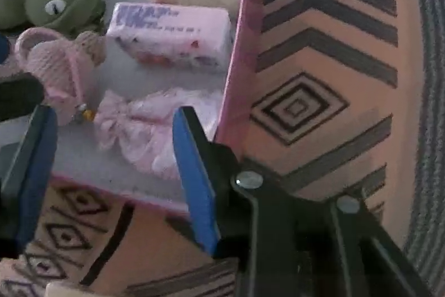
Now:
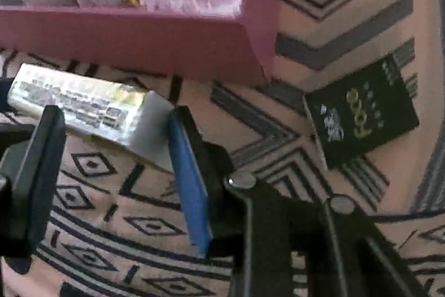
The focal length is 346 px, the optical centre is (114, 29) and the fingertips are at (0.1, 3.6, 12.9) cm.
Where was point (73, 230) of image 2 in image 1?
out of view
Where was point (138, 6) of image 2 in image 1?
[92, 123]
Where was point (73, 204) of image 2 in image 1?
out of view
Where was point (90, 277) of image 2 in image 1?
out of view
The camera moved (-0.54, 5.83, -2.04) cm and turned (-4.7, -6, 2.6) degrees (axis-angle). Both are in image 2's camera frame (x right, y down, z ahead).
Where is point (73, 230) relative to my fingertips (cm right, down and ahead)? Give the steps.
Same point in image 1: out of view, so can't triangulate
Depth ≈ 22.8 cm
Right of the camera ≈ -3.1 cm
Down from the camera ≈ 15.2 cm
Offset = (right, down, depth) − fingertips = (-3.1, 15.2, 22.8) − (0.1, 3.6, 12.9) = (-3.2, 11.6, 9.9) cm
Between the fingers? no
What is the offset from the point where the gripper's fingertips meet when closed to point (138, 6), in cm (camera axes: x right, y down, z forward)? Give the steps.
Same point in image 1: (92, 123)
Lens distortion: small
Corrected for the turn = (92, 123) rotated by (4.7, 6, -2.6) degrees = (132, 93)
Shift in y = 93 − 6 = 87 px
Pixels from centre = 93 − 29 = 64 px
Depth = (focal length × move down − pixels from centre × move ahead) / shift = (346 × 5.83 − 64 × (-2.04)) / 87 = (2017.18 − (-130.56)) / 87 = 2147.74 / 87 = 24.7 cm
Right of the camera = (x − centre x) × depth / focal length = (138 − 114) × 24.7 / 346 = 1.7 cm
Down from the camera = (y − centre y) × depth / focal length = (6 − 29) × 24.7 / 346 = -1.6 cm
Offset = (right, down, depth) − fingertips = (1.7, -1.6, 24.7) − (0.1, 3.6, 12.9) = (1.6, -5.2, 11.8) cm
Between the fingers? no
